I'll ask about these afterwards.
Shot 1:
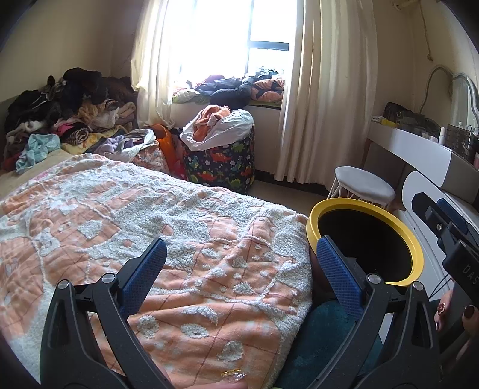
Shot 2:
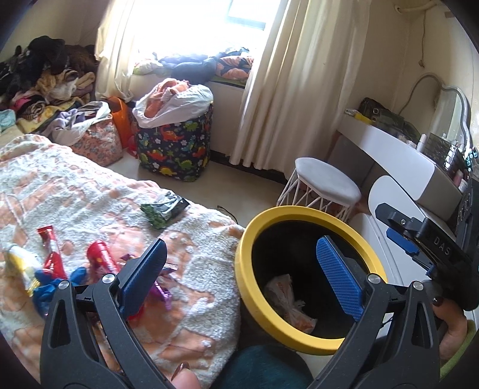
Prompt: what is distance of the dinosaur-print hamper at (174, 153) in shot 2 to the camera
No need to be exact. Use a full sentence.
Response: The camera sees the dinosaur-print hamper at (174, 153) in shot 2 at a depth of 103 cm.

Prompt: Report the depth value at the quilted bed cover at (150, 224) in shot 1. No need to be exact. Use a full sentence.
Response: From the look of it, the quilted bed cover at (150, 224) in shot 1 is 28 cm from the camera.

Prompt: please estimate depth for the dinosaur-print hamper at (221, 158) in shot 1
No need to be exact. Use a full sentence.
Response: The dinosaur-print hamper at (221, 158) in shot 1 appears at a camera distance of 114 cm.

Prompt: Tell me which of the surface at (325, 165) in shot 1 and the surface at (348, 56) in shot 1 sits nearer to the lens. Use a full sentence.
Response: Between the surface at (325, 165) in shot 1 and the surface at (348, 56) in shot 1, the one that comes first in depth is the surface at (348, 56) in shot 1.

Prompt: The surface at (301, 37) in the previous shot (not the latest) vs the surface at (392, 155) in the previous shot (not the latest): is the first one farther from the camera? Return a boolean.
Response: false

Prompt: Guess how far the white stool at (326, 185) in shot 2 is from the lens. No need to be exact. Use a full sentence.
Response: The distance between the camera and the white stool at (326, 185) in shot 2 comes out to 67 cm.

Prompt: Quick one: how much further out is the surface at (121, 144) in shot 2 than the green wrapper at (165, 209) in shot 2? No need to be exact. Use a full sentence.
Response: The front-to-back separation from the green wrapper at (165, 209) in shot 2 back to the surface at (121, 144) in shot 2 is 96 cm.

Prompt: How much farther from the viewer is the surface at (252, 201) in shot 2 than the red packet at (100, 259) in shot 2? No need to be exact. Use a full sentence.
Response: Behind the red packet at (100, 259) in shot 2, at a greater camera distance, sits the surface at (252, 201) in shot 2, by 108 cm.

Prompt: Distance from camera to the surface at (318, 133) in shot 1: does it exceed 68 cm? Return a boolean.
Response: true

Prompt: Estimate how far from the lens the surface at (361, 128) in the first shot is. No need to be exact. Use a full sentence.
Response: The surface at (361, 128) in the first shot lies at roughly 106 cm from the camera.

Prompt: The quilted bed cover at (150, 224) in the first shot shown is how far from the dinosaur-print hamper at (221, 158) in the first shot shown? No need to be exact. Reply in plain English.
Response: Straight-line distance, the dinosaur-print hamper at (221, 158) in the first shot shown to the quilted bed cover at (150, 224) in the first shot shown: 90 cm.

